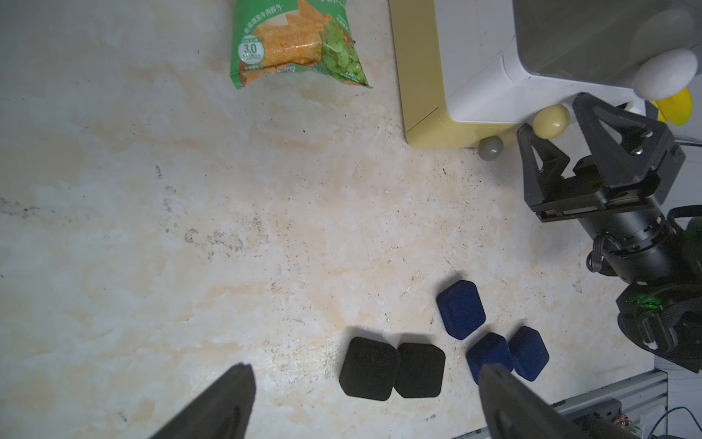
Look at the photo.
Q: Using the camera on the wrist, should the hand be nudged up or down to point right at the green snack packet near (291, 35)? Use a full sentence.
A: For the fingers to point right at the green snack packet near (291, 35), the wrist-cam view says move up.
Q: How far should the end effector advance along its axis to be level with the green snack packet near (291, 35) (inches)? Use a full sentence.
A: For the fingertips to be even with the green snack packet near (291, 35), the arm must advance 7.3 inches.
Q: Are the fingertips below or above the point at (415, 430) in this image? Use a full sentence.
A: The fingertips appear above the point at (415, 430) in the image.
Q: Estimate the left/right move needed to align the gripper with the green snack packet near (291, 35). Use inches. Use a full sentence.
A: Centering the tool tip on the green snack packet near (291, 35) calls for a sideways translation of 2.2 inches left.
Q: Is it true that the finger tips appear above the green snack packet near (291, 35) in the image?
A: No.
